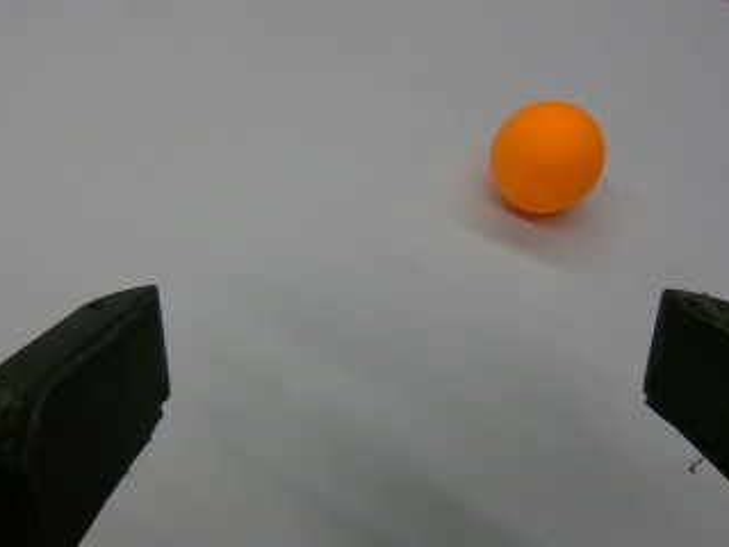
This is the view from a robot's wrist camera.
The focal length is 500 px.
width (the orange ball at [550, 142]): 1.5 in.
